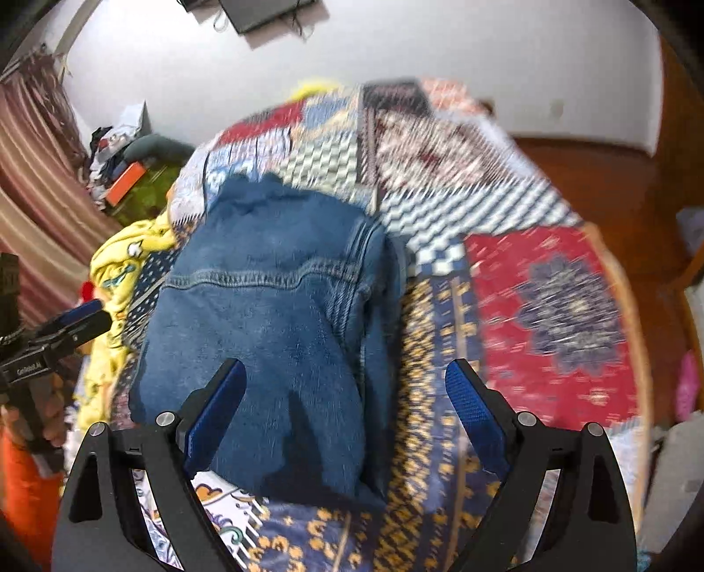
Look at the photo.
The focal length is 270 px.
What margin of depth does the surface at (213, 100) have over the patchwork bedspread near (550, 308)? Roughly is fine.
Answer: 924 millimeters
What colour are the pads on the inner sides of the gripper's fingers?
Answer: Blue
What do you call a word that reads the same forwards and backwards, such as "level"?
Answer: A palindrome
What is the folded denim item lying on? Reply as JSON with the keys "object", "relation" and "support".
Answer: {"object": "folded denim item", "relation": "on", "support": "patchwork bedspread"}
Estimate, in the real 3D scene, the distance from the patchwork bedspread near (550, 308) to the surface at (519, 229). Roughly is fine.
Answer: 96 millimeters
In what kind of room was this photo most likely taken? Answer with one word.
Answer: Bedroom
Okay, the surface at (519, 229) versus the surface at (190, 169): which one's closer to the camera?
Answer: The surface at (519, 229)
What's the camera depth reading for the surface at (373, 96)? Roughly is fine.
Answer: 434 millimeters
